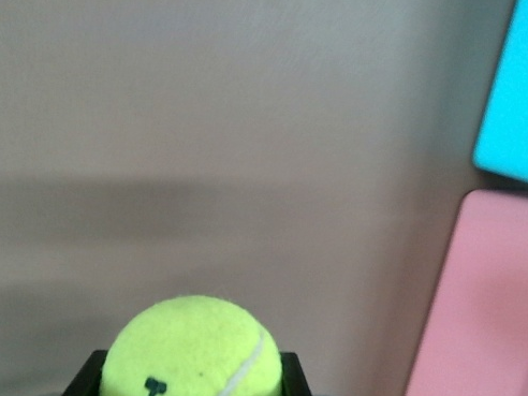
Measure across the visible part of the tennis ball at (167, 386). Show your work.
True size ≈ 5.6 cm
Endpoints: (100, 386), (281, 386)
Size in the image = 281 − 100 = 181 px
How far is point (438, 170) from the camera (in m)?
0.29
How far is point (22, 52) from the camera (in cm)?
15.7
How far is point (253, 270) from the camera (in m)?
0.24
